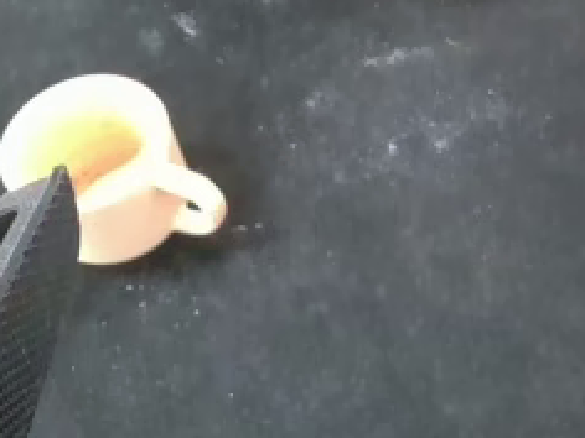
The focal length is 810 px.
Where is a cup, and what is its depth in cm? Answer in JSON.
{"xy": [92, 127], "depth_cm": 27.0}
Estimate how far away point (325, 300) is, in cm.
26.0
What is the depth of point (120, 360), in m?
0.258
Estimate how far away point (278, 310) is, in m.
0.260
